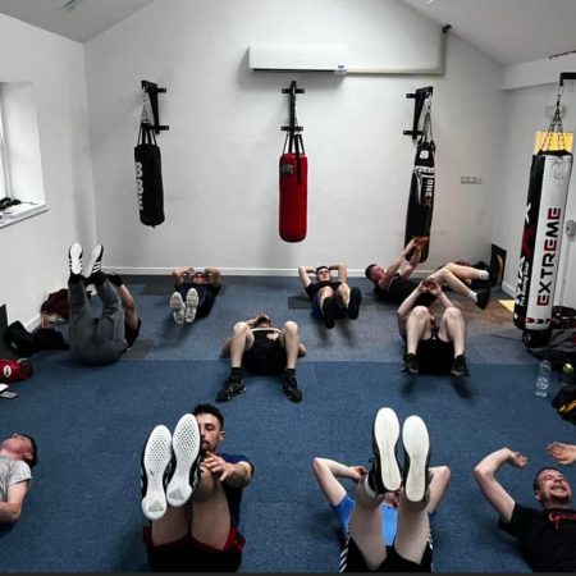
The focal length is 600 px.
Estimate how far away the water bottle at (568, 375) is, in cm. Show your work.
Opposite edges: (568, 362), (567, 386)
Physical size ≈ 16.6 cm
Apparent size = sqrt((568 - 567)^2 + (386 - 362)^2) = 24 px
Distance from the camera = focal length * physical size / apparent size = 600 * 16.6 / 24 = 415.0 cm
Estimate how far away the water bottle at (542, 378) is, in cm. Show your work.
Opposite edges: (545, 359), (541, 397)
Physical size ≈ 26.5 cm
Apparent size = sqrt((545 - 541)^2 + (397 - 359)^2) = 38 px
Distance from the camera = focal length * physical size / apparent size = 600 * 26.5 / 38 = 418.4 cm
